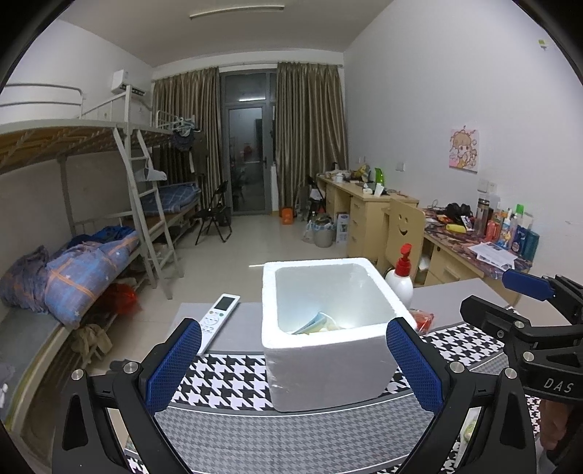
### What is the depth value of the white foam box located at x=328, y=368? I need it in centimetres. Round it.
Around 22 cm.

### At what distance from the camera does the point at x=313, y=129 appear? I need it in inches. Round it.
Around 129 in.

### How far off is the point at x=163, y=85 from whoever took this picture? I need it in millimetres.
Around 2565 mm.

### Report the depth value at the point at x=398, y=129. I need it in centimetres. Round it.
Around 190 cm.

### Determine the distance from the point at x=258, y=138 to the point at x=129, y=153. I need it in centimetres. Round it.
Around 253 cm.

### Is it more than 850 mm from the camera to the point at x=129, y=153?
Yes.

